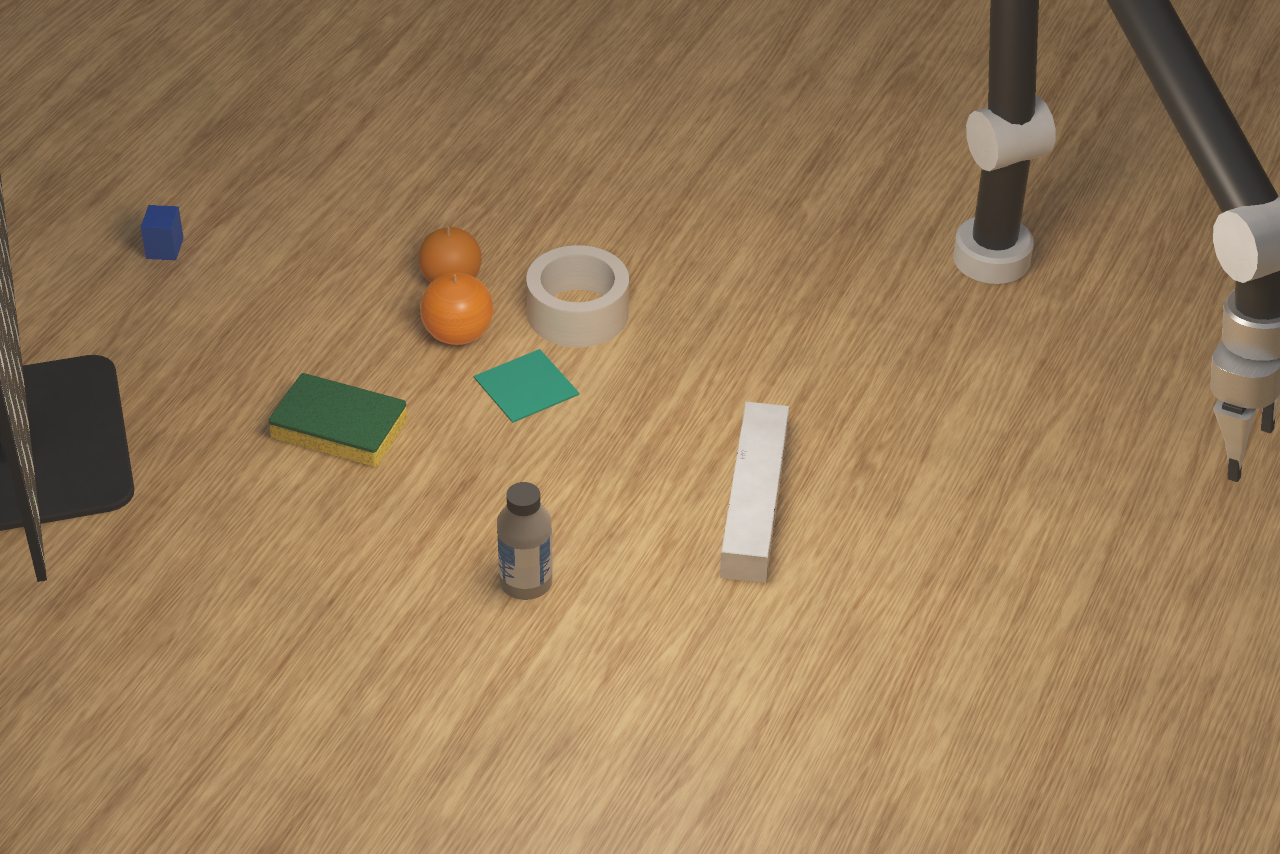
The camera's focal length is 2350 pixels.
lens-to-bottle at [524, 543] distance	2.09 metres
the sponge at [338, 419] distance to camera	2.27 metres
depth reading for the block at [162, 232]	2.45 metres
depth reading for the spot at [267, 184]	2.58 metres
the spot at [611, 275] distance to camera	2.41 metres
